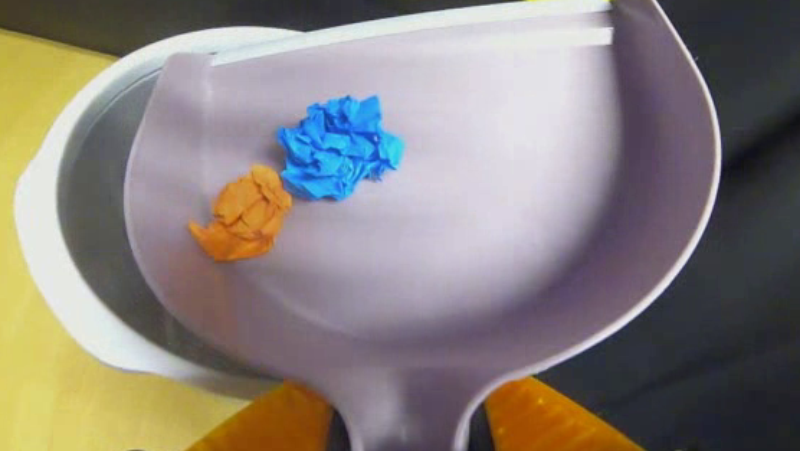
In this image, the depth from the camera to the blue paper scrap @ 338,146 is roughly 0.169 m.
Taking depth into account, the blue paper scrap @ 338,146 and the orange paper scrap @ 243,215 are 0.048 m apart.
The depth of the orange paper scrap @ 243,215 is 0.169 m.
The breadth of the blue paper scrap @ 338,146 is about 0.045 m.
